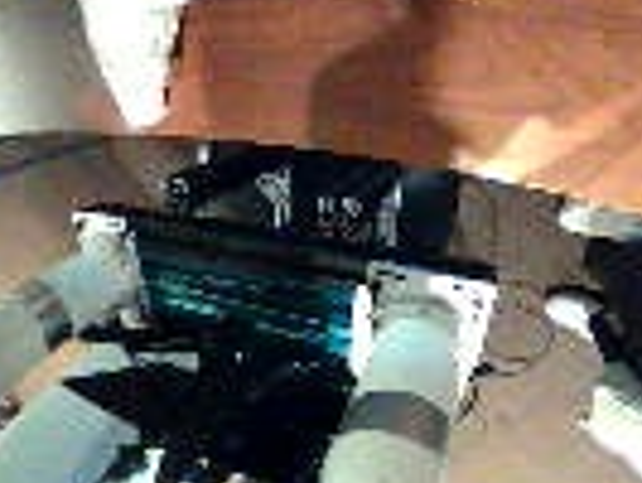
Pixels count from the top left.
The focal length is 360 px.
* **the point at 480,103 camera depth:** 22.9 cm
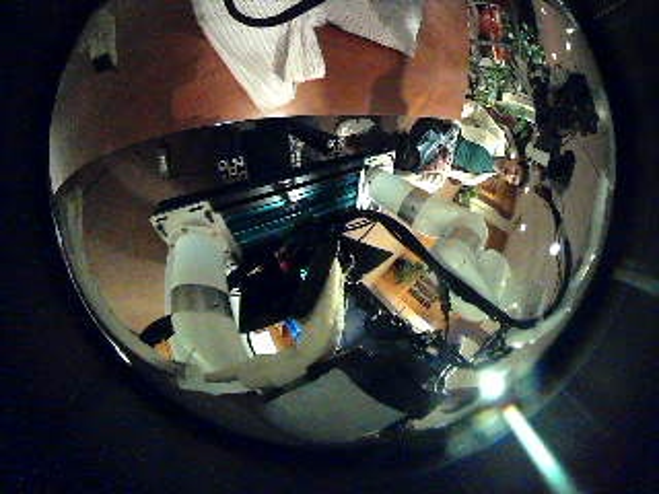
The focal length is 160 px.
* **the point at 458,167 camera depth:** 100.2 cm
